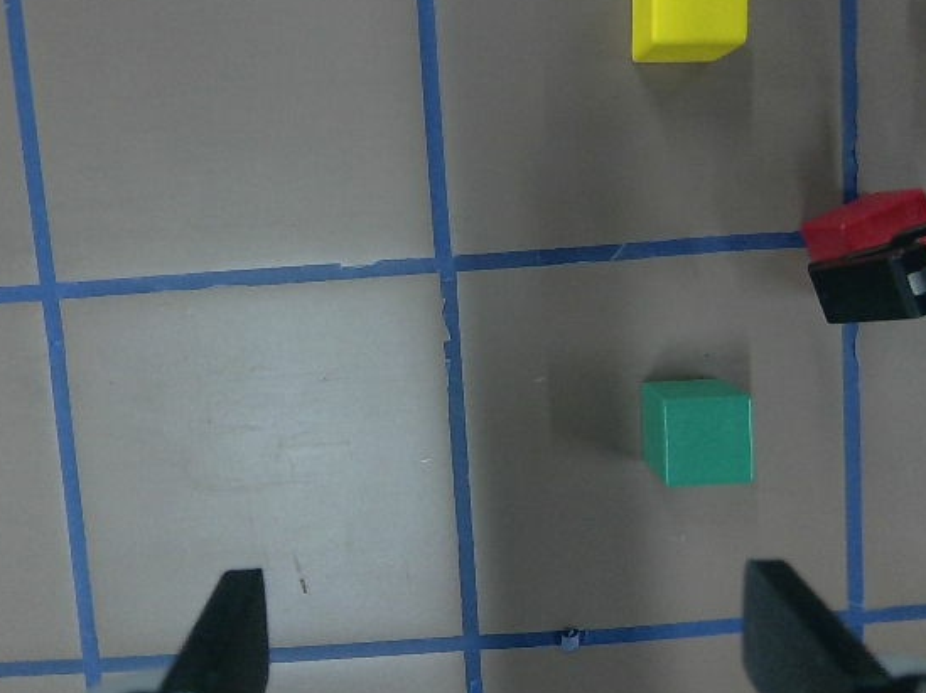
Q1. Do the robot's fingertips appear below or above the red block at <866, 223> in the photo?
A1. below

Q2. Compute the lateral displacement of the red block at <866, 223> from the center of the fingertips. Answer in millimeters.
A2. 212 millimeters to the right

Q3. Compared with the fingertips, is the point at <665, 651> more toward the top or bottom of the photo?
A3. bottom

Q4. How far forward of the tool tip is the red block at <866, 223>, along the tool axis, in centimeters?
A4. about 26.5 centimeters

